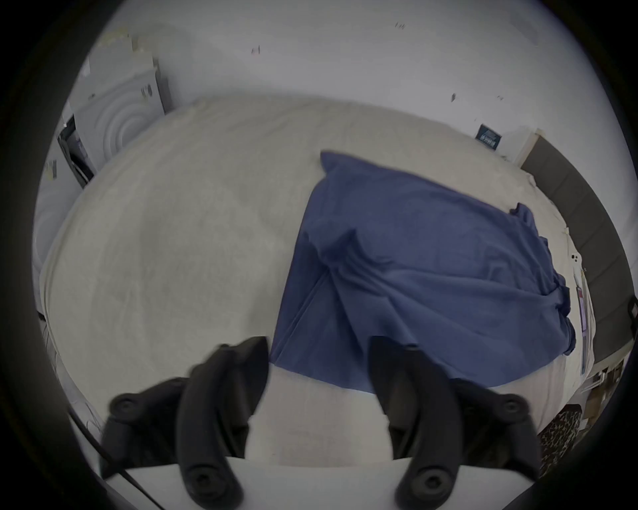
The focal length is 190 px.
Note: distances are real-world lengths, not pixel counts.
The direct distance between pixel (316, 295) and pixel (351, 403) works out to ten centimetres.
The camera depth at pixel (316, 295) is seventeen centimetres.
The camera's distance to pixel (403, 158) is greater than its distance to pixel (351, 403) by twenty centimetres.
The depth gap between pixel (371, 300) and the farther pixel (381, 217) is six centimetres.
